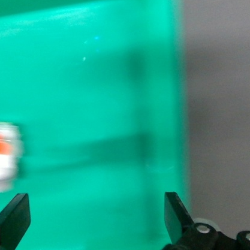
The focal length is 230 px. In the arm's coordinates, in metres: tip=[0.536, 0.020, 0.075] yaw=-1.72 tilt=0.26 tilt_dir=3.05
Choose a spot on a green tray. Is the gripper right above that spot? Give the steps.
Green tray: at (68, 64)
Going straight down, the gripper lands at: (101, 153)
Offset right in the image ≈ -0.026 m
Offset up in the image ≈ 0.091 m
Image right, in the arm's axes = (cos(yaw), sin(yaw)) = (cos(-1.72), sin(-1.72)) = (-0.149, -0.989)
Image up, in the arm's axes = (-sin(yaw), cos(yaw)) = (0.989, -0.149)
Move = offset right · image right + offset up · image up = -0.026 · (-0.149, -0.989) + 0.091 · (0.989, -0.149) = (0.094, 0.012) m
Target = tip + move = (0.536, 0.020) + (0.094, 0.012) = (0.630, 0.032) m
Distance to move = √(0.094² + 0.012²) = 0.095 m
Lined up (within 0.02 m)? 0.095 ≥ 0.02, so no
